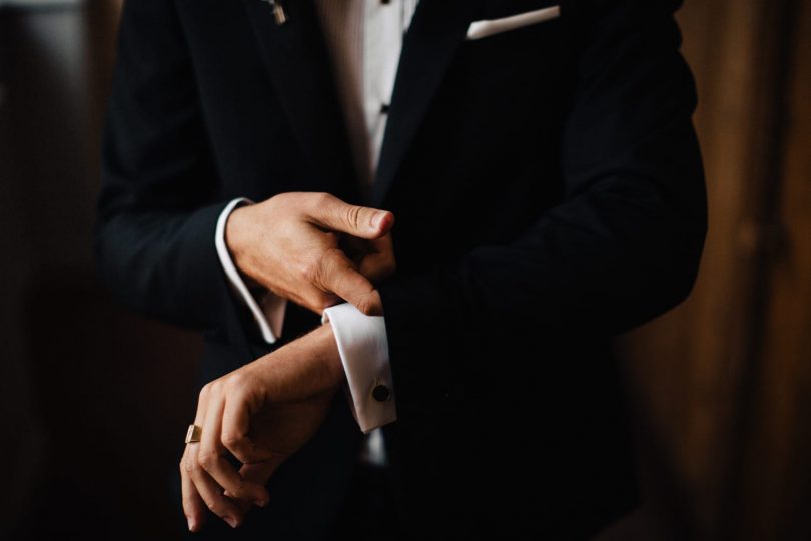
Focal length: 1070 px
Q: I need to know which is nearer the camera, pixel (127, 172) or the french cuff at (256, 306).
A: the french cuff at (256, 306)
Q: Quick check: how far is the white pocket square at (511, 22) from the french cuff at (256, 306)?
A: 30.8 centimetres
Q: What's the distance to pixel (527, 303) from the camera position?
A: 84.2 centimetres
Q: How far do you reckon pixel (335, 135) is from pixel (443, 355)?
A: 20.8 centimetres
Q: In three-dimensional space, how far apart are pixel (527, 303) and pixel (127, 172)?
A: 40.3 centimetres
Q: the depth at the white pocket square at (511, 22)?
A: 87.3 centimetres
